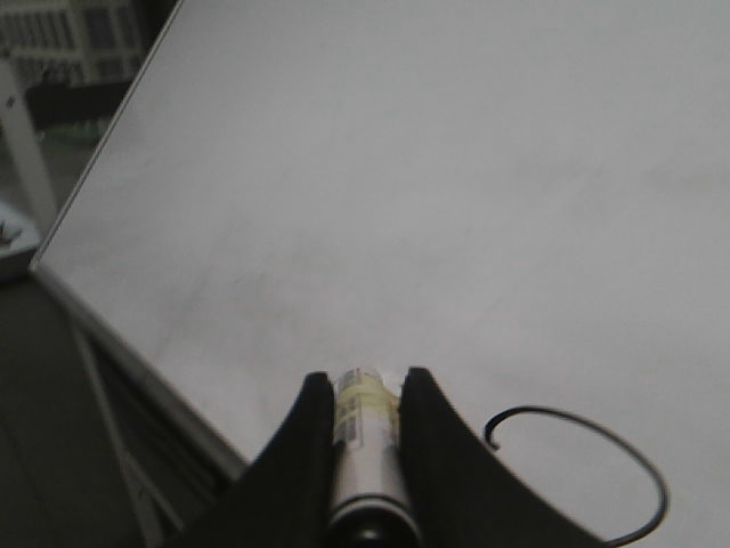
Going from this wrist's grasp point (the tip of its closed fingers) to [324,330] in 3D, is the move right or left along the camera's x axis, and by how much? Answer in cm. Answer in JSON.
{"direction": "left", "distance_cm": 3.7}

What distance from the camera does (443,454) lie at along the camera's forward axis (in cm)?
8.1

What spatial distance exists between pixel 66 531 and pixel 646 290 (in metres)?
1.201

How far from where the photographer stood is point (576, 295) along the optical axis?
338 millimetres

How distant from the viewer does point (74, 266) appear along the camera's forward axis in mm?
744

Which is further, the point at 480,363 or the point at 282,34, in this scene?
the point at 282,34

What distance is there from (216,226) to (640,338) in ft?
1.376

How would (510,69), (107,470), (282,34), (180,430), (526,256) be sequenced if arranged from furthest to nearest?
(107,470) > (282,34) > (180,430) > (510,69) > (526,256)

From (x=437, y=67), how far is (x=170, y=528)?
114.3 centimetres

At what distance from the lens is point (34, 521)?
3.464ft

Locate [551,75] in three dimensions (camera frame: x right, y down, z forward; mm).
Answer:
(128, -131, 397)

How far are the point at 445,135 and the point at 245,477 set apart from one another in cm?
39.1

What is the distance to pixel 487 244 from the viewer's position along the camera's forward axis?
385 mm

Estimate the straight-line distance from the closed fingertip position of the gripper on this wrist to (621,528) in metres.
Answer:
0.236

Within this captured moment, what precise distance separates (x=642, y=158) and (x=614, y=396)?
14.4 cm

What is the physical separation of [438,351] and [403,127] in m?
0.194

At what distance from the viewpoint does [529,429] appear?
1.078ft

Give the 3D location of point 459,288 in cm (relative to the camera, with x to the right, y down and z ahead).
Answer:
(6.2, 1.8, 38.7)

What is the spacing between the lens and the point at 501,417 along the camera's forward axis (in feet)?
1.118

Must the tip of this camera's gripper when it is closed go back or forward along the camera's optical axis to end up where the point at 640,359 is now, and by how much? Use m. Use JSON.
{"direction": "forward", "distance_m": 0.189}

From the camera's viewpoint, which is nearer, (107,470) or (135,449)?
(135,449)

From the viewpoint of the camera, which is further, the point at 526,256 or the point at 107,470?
the point at 107,470

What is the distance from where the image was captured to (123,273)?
66.4cm

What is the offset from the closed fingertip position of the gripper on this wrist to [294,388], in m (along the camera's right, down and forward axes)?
(-0.060, 0.069, 0.329)

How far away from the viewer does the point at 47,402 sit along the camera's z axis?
946mm

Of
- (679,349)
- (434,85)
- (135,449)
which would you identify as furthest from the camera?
(135,449)

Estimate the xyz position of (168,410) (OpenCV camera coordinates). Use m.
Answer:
(-0.187, 0.138, 0.521)
